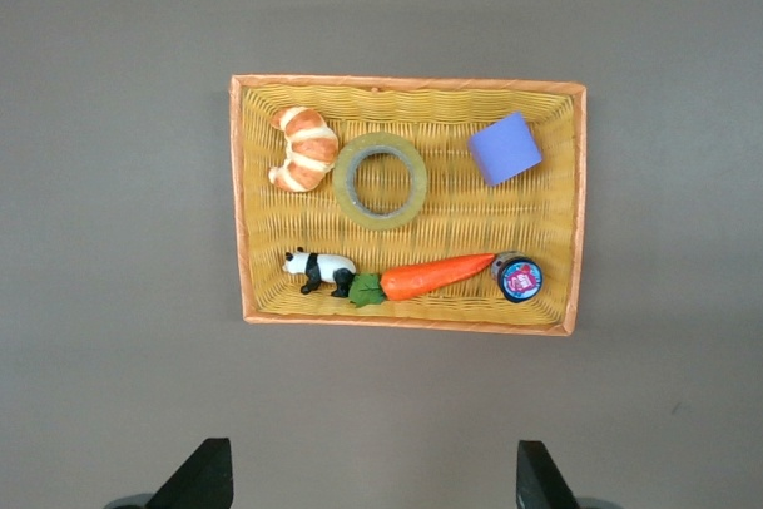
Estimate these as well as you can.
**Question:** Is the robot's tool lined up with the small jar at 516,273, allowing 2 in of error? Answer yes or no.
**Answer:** no

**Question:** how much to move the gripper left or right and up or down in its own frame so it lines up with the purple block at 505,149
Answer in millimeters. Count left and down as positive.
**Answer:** -121, -179

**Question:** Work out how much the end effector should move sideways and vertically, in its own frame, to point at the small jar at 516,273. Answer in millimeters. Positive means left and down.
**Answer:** -133, -43

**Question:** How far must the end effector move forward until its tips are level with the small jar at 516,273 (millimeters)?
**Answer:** 378

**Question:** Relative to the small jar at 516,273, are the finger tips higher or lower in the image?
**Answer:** lower

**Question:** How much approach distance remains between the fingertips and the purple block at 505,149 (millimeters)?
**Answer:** 388

